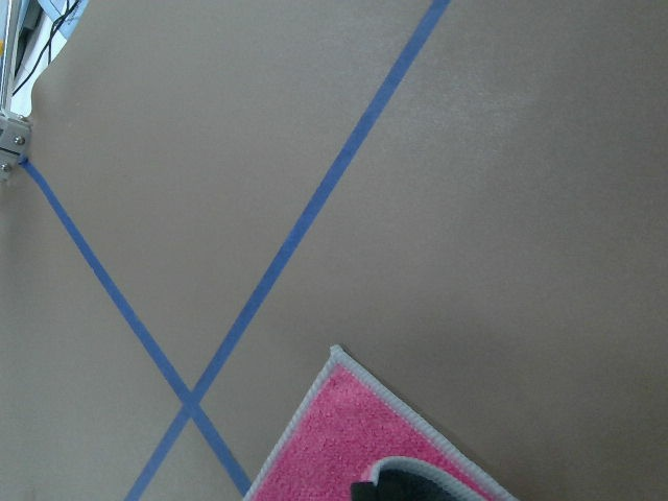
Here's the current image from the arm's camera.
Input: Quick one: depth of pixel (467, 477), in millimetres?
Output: It's roughly 205 millimetres from the lens.
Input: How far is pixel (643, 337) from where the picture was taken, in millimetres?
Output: I'd say 182 millimetres.
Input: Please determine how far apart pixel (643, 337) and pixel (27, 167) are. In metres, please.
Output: roughly 0.558 metres
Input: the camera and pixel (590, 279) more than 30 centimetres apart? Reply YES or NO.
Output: NO
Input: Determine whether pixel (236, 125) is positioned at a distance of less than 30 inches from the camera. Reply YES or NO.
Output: YES
